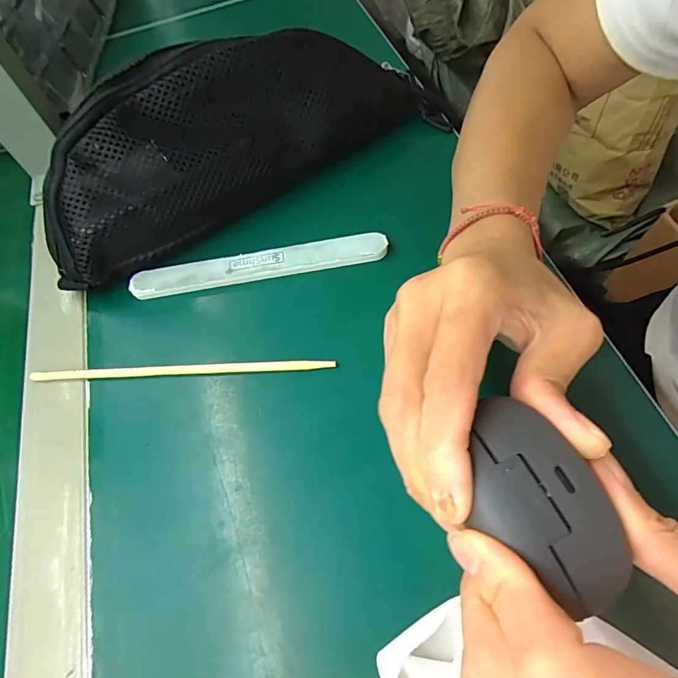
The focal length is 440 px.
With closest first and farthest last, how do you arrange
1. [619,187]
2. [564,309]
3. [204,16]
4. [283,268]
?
[564,309] < [283,268] < [204,16] < [619,187]

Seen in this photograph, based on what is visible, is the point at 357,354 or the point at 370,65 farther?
the point at 370,65

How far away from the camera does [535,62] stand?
284 millimetres

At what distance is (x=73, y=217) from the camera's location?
26.7 centimetres

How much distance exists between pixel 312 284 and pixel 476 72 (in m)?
1.01

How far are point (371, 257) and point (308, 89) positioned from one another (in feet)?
0.41

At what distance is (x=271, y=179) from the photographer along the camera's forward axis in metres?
0.31

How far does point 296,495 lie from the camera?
226 millimetres

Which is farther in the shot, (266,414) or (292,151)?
(292,151)

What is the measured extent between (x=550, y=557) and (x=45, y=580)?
229 millimetres

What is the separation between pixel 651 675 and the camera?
9.7 cm

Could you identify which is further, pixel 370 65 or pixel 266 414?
pixel 370 65

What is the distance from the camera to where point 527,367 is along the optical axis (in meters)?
0.17

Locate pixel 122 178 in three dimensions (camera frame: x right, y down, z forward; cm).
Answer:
(-13.4, -9.9, 27.0)

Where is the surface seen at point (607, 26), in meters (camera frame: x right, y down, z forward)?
(0.147, -0.172, 0.240)

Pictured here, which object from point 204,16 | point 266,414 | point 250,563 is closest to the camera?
point 250,563

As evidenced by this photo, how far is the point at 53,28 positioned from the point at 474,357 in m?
0.52

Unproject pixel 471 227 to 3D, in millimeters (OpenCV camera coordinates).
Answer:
(71, -59, 233)

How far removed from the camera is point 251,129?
0.29 metres

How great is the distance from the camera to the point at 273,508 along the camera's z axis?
8.79 inches

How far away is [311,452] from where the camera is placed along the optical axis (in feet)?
0.77

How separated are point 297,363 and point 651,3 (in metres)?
0.26

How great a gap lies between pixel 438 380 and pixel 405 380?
1.3 cm
